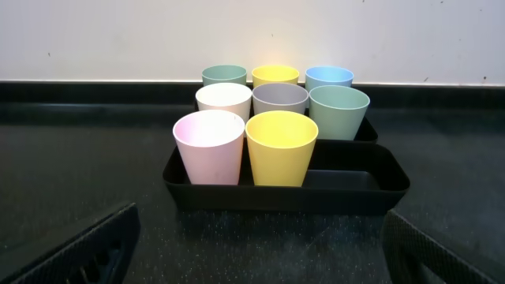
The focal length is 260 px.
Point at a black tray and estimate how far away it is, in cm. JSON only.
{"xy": [346, 166], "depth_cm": 34.3}
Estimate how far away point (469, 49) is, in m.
0.43
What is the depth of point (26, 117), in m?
0.49
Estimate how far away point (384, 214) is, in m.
0.28
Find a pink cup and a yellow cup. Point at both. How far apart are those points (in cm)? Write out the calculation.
Pink cup: pixel (209, 129), depth ≈ 30.6 cm
Yellow cup: pixel (281, 131), depth ≈ 30.9 cm
Difference in the image plane ≈ 8.6 cm
Depth difference = 30.9 − 30.6 = 0.3 cm
Total distance = √(difference in the image plane² + depth difference²) = √(8.6² + 0.3²) = 8.6 cm
